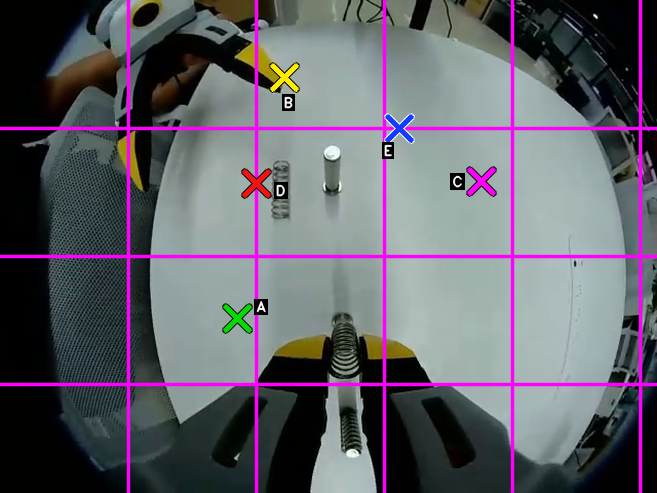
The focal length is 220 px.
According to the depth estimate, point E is 20.3 cm from the camera.
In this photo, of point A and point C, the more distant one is point C.
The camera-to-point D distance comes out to 18.8 cm.
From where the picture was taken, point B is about 21.7 cm away.
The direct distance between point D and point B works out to 16.3 cm.
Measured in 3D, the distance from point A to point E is 24.4 cm.
